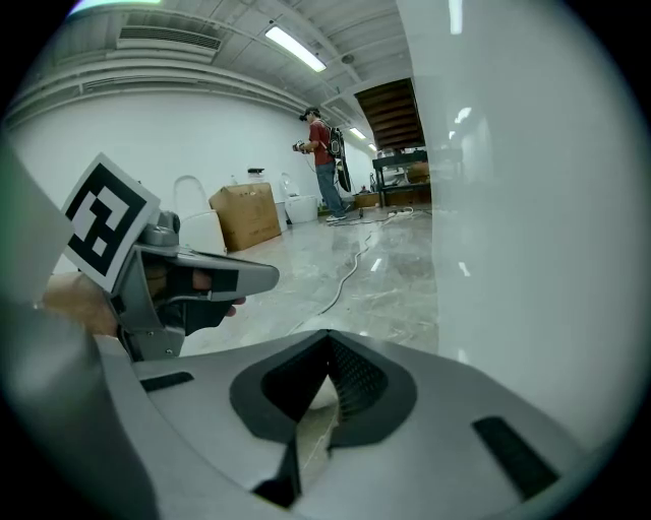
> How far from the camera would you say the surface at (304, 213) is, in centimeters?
Approx. 248.1 centimeters.
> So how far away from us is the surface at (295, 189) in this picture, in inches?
Approx. 107.6 inches.
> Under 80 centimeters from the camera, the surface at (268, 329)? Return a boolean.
True
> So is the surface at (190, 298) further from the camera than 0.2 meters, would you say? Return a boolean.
False
